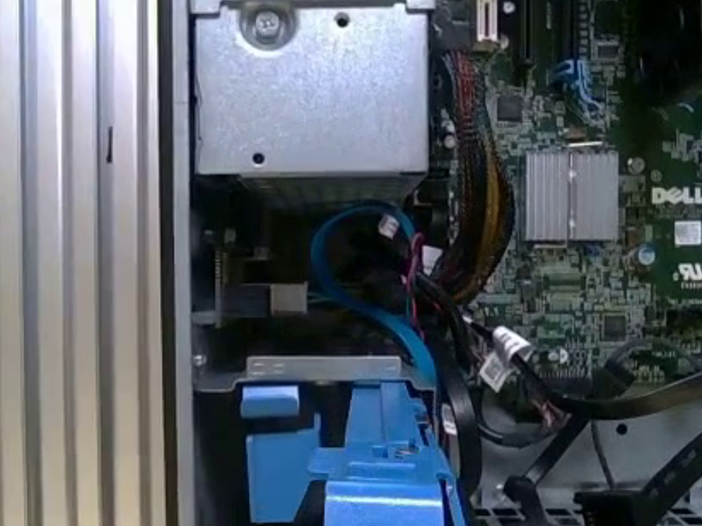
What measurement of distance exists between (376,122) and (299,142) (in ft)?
0.07

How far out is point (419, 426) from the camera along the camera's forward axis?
0.599 ft

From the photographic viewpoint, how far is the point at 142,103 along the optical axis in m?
0.35

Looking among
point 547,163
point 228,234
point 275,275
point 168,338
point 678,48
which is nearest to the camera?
point 168,338

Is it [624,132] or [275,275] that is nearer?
[275,275]

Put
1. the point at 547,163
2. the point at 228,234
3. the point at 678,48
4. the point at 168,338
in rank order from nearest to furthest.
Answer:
the point at 168,338 → the point at 228,234 → the point at 678,48 → the point at 547,163

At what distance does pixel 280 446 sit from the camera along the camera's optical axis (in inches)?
7.42

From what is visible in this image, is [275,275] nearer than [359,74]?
No

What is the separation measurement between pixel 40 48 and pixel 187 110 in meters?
0.21

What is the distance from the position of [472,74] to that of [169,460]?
0.567ft

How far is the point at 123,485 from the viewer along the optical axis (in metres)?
0.34

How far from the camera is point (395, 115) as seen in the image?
182mm

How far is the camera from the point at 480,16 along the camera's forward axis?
31.5 centimetres

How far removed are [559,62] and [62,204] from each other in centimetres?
25.6

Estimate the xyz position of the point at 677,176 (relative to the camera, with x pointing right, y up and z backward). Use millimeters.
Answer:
(156, 41, -330)

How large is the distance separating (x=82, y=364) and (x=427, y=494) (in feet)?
0.90

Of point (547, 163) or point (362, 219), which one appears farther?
point (547, 163)

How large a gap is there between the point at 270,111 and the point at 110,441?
23.0 centimetres

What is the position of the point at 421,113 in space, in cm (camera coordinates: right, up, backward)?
(1.8, 4.0, -18.3)

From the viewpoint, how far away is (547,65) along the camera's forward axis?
0.33m

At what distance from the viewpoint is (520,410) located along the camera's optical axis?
32.7cm

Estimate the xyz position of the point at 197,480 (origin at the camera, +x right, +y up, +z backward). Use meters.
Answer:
(-0.042, -0.060, -0.181)

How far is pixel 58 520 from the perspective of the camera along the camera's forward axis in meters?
0.34
